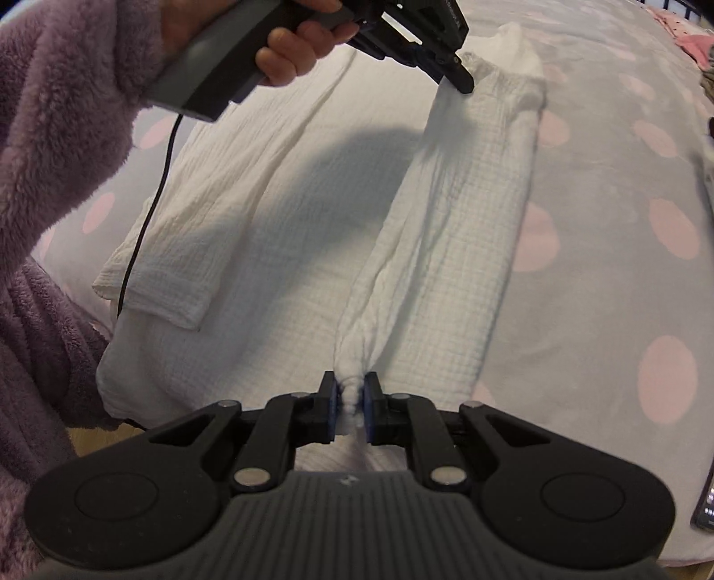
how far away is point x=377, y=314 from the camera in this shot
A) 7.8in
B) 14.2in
A
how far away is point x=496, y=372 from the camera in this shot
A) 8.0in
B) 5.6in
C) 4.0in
A
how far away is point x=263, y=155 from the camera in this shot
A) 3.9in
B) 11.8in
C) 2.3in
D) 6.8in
B
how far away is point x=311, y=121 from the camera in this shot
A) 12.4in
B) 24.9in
A
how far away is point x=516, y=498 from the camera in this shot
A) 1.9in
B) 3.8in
A
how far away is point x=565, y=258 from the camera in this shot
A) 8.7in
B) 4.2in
A
